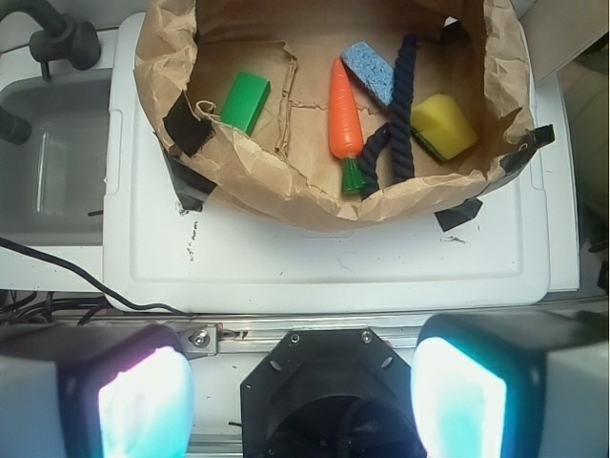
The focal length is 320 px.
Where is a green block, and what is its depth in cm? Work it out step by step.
Position in the image: (246, 100)
Endpoints: (228, 93), (262, 109)
Apparent size = √((262 − 228)² + (109 − 93)²) = 38 px
Real size ≈ 3.3 cm
Distance = focal length × real size ÷ apparent size = 320 × 3.3 ÷ 38 = 27.8 cm
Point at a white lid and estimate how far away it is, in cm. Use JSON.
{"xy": [334, 259], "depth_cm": 28.5}
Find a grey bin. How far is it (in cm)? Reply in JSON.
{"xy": [48, 162], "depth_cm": 35.1}
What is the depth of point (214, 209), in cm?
29.2
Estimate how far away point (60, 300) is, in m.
0.295
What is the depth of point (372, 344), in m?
0.257
